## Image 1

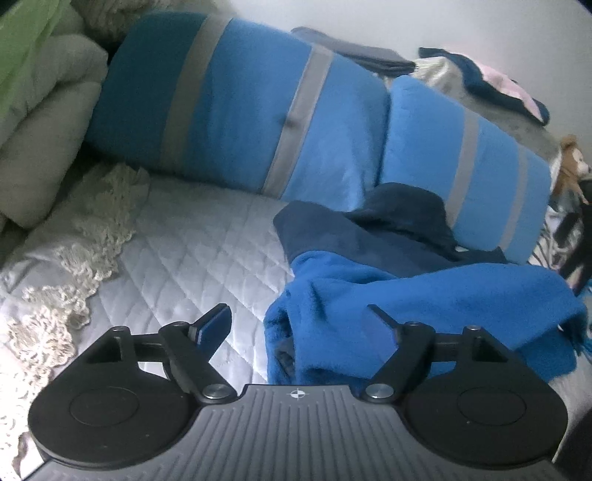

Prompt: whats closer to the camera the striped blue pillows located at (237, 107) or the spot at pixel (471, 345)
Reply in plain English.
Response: The spot at pixel (471, 345), by the look of it.

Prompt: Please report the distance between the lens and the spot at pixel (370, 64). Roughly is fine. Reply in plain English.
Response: The spot at pixel (370, 64) sits about 527 millimeters away.

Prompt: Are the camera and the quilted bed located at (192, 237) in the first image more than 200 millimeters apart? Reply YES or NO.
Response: YES.

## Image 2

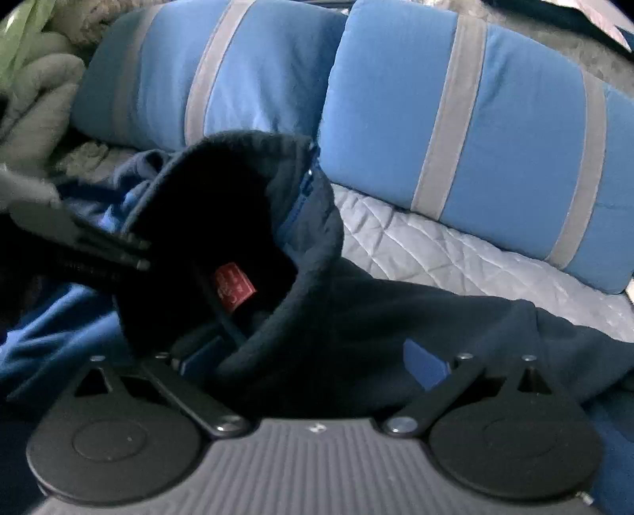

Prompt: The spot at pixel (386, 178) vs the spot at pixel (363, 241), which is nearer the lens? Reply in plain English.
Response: The spot at pixel (363, 241) is in front.

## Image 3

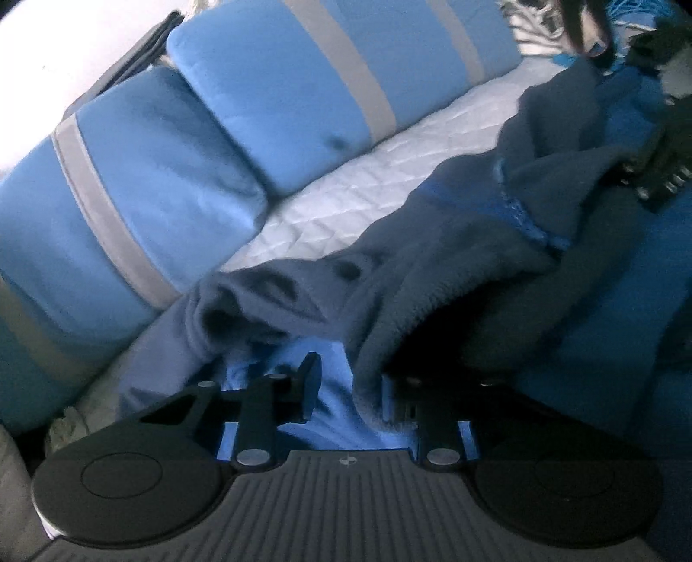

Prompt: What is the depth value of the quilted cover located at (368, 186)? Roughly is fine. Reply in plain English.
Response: That's 386 millimeters.

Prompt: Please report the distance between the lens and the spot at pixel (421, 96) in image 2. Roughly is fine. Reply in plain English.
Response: It's 328 millimeters away.

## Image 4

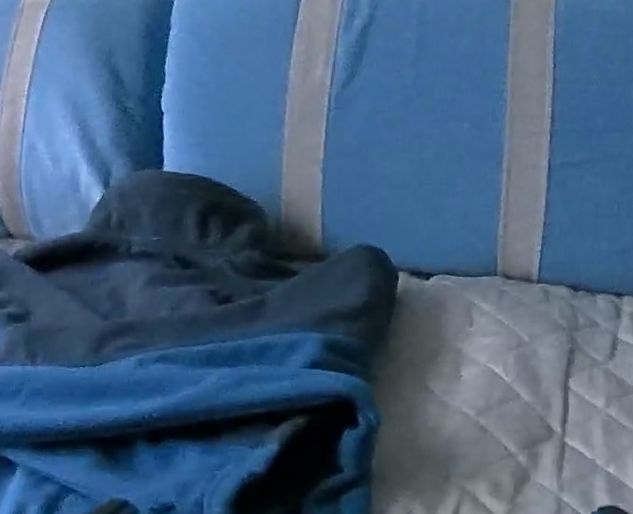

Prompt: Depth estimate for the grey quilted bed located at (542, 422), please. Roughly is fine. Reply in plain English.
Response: I'd estimate 483 millimeters.

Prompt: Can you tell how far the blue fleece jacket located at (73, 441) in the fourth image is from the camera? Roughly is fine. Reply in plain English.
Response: Looks like 448 millimeters.

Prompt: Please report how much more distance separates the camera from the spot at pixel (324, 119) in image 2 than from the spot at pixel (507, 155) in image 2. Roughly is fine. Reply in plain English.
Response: It's 89 millimeters deeper.

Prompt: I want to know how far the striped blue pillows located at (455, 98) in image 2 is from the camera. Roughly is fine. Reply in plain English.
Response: The camera is 311 millimeters from the striped blue pillows located at (455, 98) in image 2.

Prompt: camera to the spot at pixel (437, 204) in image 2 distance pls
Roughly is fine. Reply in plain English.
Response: It's roughly 374 millimeters from the lens.

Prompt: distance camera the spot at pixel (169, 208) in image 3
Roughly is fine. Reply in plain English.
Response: 354 millimeters.

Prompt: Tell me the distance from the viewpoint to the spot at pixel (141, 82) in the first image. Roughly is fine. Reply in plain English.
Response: Looks like 338 millimeters.

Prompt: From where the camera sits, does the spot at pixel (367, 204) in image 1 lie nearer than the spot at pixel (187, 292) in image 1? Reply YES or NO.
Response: NO.

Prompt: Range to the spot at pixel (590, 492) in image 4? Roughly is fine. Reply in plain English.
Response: 416 millimeters, roughly.

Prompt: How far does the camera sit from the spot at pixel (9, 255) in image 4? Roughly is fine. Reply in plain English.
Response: About 673 millimeters from the camera.

